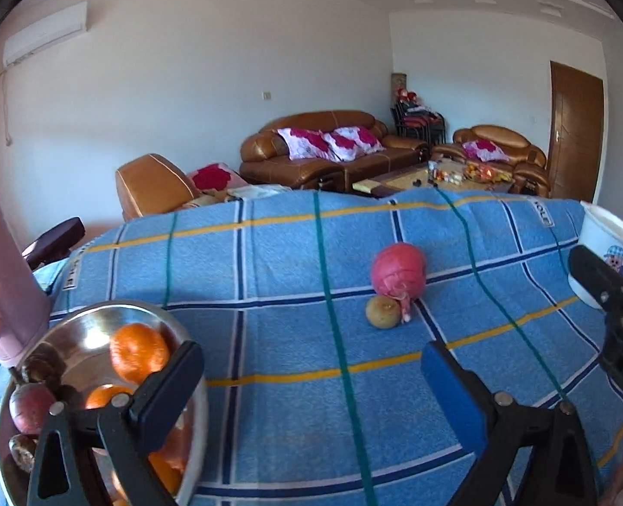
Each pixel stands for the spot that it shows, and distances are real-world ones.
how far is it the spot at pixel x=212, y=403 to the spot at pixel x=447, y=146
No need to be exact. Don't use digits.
Three thousand five hundred sixty-nine millimetres
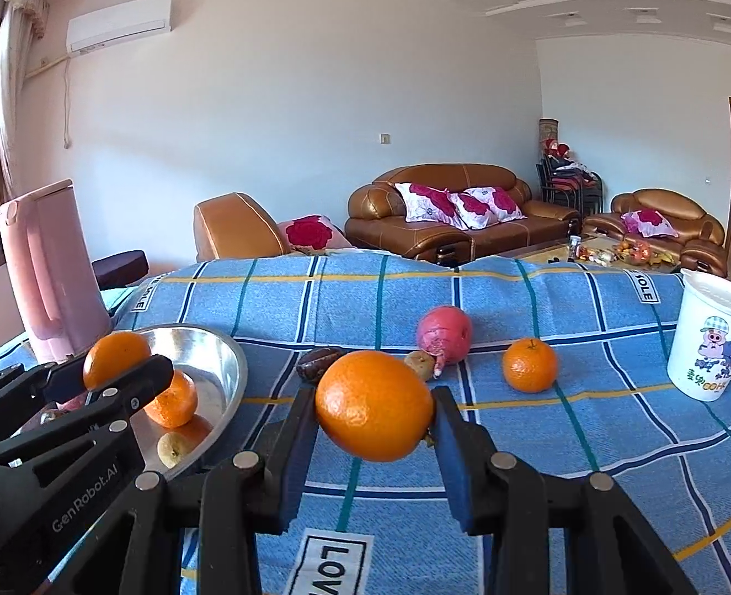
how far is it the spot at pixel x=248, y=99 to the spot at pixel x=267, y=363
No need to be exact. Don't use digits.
Two thousand four hundred forty-seven millimetres
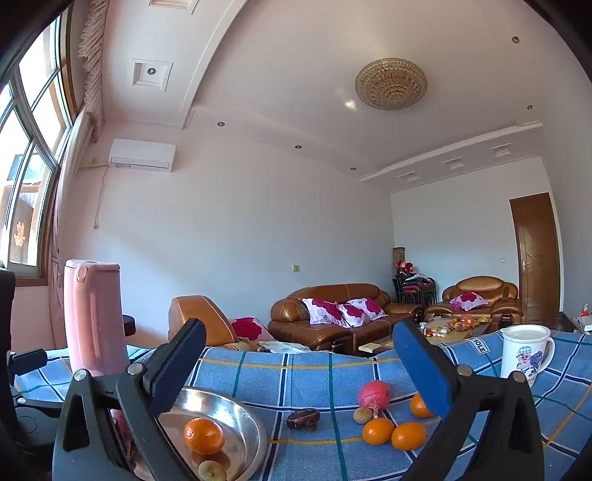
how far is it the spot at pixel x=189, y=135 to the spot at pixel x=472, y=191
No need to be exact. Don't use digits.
Four thousand six hundred ninety-four millimetres
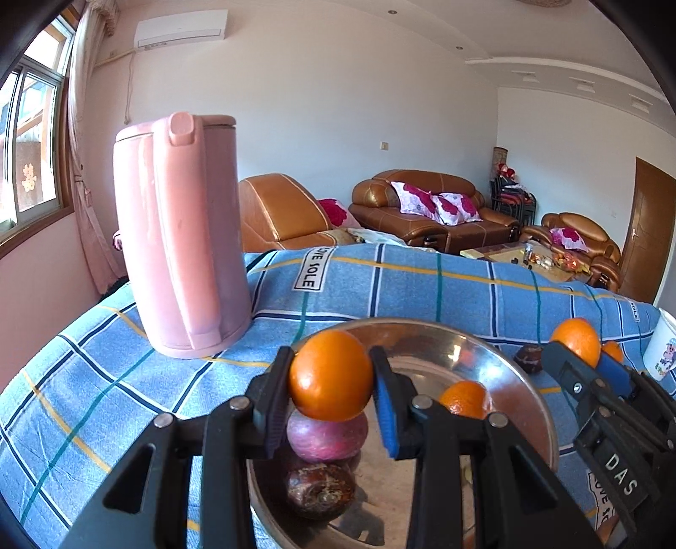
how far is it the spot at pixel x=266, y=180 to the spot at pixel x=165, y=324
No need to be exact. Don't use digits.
One thousand two hundred six millimetres
